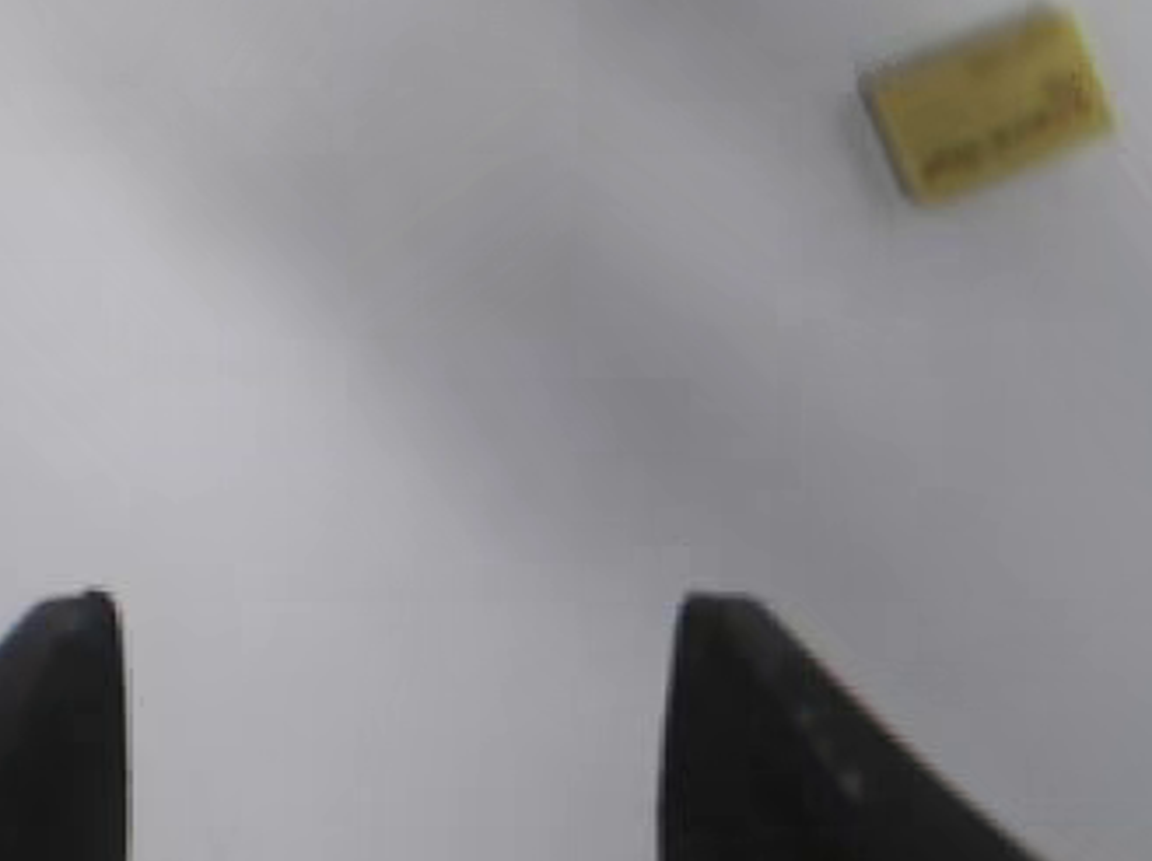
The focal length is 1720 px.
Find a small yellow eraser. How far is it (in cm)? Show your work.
Position in the image: (978, 110)
Opposite edges: (888, 143), (1091, 66)
Size in pixels = sqrt((1091 - 888)**2 + (143 - 66)**2) = 217 px
Actual size ~ 3.2 cm
Distance = focal length * actual size / size in pixels = 1720 * 3.2 / 217 = 25.4 cm
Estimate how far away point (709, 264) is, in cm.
28.4
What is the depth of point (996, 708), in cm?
29.5
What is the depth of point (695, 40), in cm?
27.9
